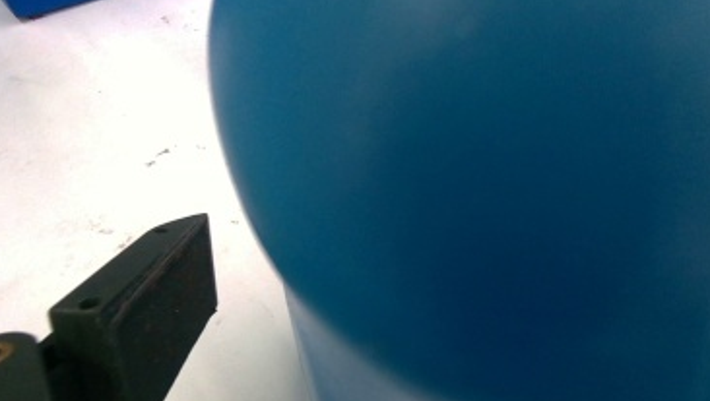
**Who is nearer to the camera, pixel (55, 343) or pixel (222, 204)?
a) pixel (55, 343)
b) pixel (222, 204)**
a

**Quick check: how far is pixel (107, 258) from pixel (249, 398)?
a) 9.7 cm
b) 19.0 cm**
a

**Tell me the distance from the viewpoint to pixel (32, 51).
a) 29.1 cm
b) 17.5 cm
c) 10.5 cm**
a

**Tell me how far into the scene pixel (169, 97) sits, measured from the camera.
a) 26.8 cm
b) 76.7 cm
c) 45.4 cm**
a

**Please compute the straight-line distance between pixel (55, 343) and pixel (32, 51).
a) 19.3 cm
b) 11.7 cm
c) 51.9 cm
d) 31.6 cm**
d

**For this image, is pixel (107, 258) less than 43 cm away from the camera?
a) Yes
b) No**
a

**Please report the distance between the lens and pixel (249, 398).
a) 29.8 cm
b) 16.3 cm**
b

